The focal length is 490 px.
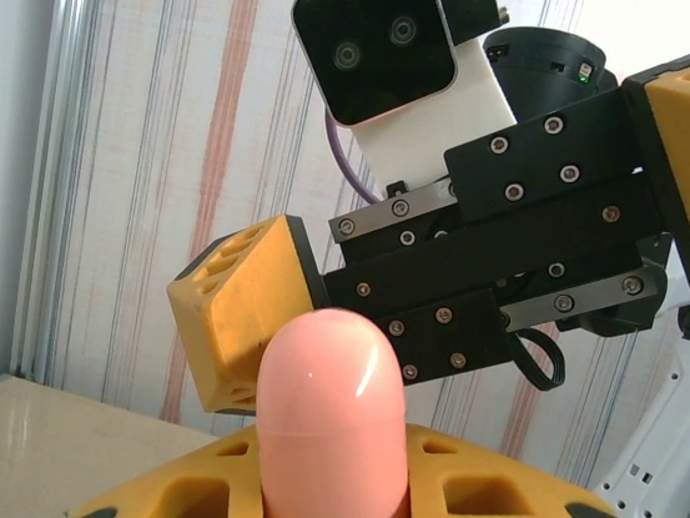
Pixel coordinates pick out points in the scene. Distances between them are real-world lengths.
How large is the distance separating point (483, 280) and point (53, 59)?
0.786m

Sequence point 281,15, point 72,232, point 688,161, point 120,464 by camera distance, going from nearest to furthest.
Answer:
point 688,161 → point 120,464 → point 281,15 → point 72,232

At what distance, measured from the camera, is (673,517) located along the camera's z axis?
1.234 ft

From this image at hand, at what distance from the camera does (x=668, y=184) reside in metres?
0.126

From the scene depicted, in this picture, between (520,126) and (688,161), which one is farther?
(520,126)

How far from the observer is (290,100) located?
2.322ft

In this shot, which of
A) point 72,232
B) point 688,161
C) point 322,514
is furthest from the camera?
point 72,232

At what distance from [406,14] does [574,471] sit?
75.8 cm

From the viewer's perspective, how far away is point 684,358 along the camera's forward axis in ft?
1.356

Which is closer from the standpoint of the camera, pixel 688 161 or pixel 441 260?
pixel 688 161

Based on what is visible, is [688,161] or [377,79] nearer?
[688,161]

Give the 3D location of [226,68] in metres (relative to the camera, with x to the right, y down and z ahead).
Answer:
(-0.174, -0.279, 0.712)

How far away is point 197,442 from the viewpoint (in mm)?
666

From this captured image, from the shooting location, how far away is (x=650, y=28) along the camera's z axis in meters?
0.652

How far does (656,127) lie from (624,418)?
0.714 meters

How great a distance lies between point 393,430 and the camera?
0.064m

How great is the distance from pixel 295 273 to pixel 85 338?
766 millimetres

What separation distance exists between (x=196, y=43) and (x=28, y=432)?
580 millimetres

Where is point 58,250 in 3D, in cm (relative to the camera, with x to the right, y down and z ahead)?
(-45.8, -1.4, 76.0)

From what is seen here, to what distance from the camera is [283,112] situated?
0.710 m

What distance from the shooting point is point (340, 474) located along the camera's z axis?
60 millimetres

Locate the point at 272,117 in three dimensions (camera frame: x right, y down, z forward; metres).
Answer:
(-0.106, -0.206, 0.713)

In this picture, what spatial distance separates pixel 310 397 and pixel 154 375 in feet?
2.585
